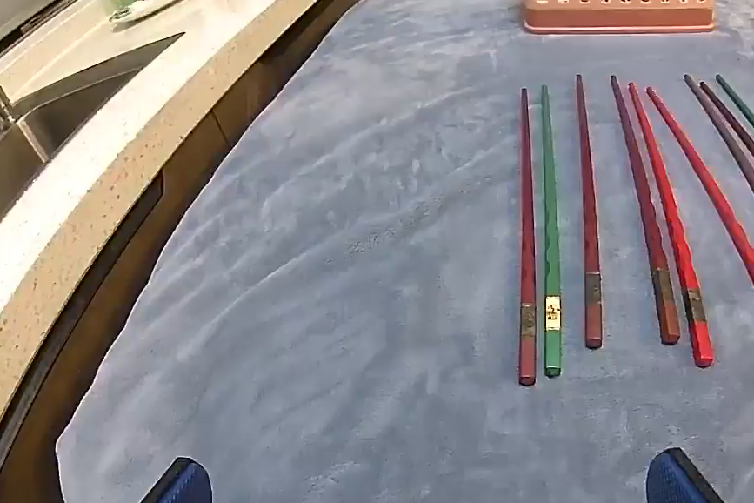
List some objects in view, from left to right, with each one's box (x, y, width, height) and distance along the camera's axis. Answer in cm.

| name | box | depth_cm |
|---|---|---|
| red chopstick | [518, 89, 19, 297] | 23.3 |
| green chopstick | [540, 84, 22, 294] | 23.3 |
| red chopstick | [576, 75, 27, 275] | 23.8 |
| red chopstick | [611, 75, 70, 270] | 24.5 |
| red chopstick | [629, 83, 85, 284] | 21.8 |

